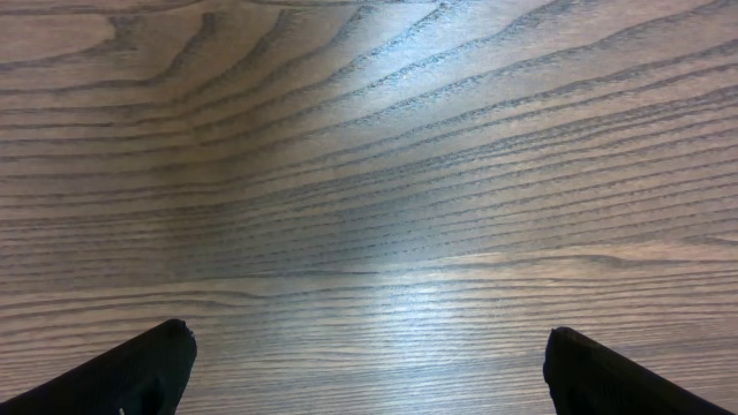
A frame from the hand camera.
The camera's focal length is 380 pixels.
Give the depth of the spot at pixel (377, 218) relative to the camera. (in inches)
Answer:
7.4 in.
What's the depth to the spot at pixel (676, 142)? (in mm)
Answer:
185 mm.
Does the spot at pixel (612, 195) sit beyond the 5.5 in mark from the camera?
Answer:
Yes.
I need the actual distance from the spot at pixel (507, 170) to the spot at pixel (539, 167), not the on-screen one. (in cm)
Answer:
1.6 cm.
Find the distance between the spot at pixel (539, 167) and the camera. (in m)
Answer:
0.184 m.
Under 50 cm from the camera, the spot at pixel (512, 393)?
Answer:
Yes.
